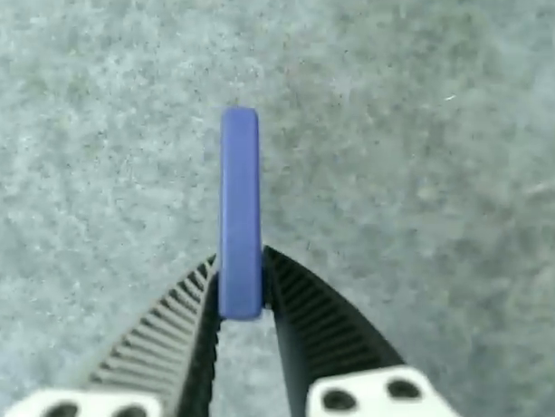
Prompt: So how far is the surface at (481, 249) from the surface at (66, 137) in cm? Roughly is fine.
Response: 15

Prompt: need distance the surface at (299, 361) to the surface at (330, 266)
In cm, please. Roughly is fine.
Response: 6

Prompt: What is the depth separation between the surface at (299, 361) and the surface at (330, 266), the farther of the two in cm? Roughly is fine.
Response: 6

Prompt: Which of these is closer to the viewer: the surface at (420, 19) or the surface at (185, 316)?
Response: surface at (185, 316)

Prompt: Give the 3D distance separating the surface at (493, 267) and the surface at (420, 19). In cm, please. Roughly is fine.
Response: 9

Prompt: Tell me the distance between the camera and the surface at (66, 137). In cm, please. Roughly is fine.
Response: 14

